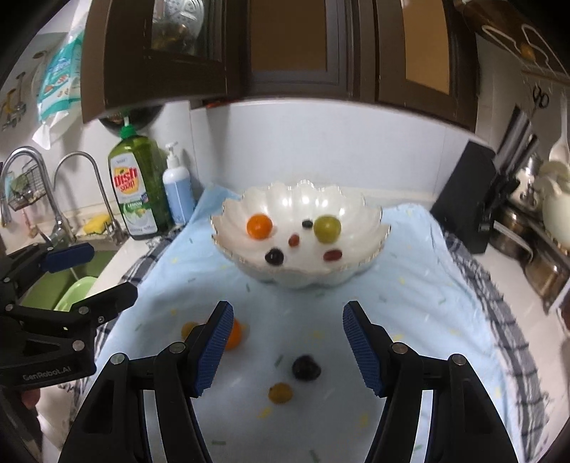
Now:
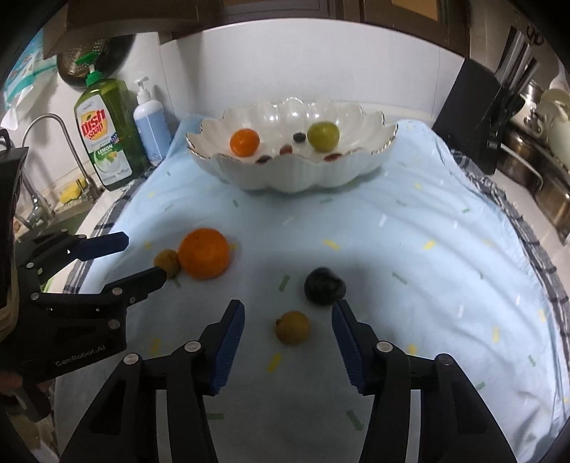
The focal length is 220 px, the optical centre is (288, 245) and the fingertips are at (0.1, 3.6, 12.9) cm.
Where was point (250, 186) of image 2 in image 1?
[260, 277]
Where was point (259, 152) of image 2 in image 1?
[271, 237]
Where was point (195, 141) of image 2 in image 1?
[217, 224]
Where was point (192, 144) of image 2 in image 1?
[215, 228]
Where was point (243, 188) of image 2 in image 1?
[254, 277]
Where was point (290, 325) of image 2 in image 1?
[279, 391]
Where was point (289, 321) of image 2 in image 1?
[278, 388]
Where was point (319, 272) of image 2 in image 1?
[304, 358]
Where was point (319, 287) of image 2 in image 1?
[302, 370]
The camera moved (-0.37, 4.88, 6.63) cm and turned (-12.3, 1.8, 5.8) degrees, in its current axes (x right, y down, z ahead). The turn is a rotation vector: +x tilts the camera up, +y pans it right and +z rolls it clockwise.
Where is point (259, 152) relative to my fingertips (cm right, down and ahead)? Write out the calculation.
Match in image 1: (271, 237)
Lens distortion: too large to triangulate
Estimated depth ≈ 31.9 cm
Right of the camera ≈ -4.5 cm
Down from the camera ≈ -14.3 cm
From the fingertips = (right, down, depth) - fingertips = (-4.5, -14.3, 31.9) - (0.1, 3.6, 12.9) = (-4.6, -17.9, 19.0) cm
Would the fingertips close on that exact spot? no
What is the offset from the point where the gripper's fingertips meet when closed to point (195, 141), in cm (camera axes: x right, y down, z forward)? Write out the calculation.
Match in image 1: (217, 224)
Lens distortion: too large to triangulate
Estimated depth ≈ 25.4 cm
Right of the camera ≈ -12.6 cm
Down from the camera ≈ -14.0 cm
From the fingertips = (right, down, depth) - fingertips = (-12.6, -14.0, 25.4) - (0.1, 3.6, 12.9) = (-12.7, -17.6, 12.5) cm
Would the fingertips close on that exact spot? no
